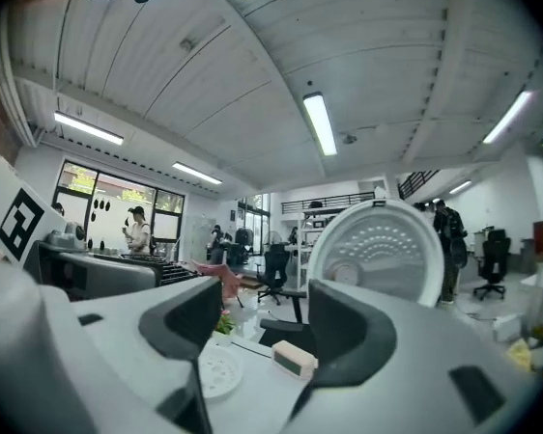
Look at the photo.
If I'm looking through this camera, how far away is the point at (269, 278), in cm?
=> around 261.2 centimeters
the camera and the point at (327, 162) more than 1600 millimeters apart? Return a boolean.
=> true
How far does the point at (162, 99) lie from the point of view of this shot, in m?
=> around 1.253 meters
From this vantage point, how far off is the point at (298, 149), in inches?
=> around 101.5 inches
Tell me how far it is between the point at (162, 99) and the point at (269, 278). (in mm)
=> around 3260 millimeters
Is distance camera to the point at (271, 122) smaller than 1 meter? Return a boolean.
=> false
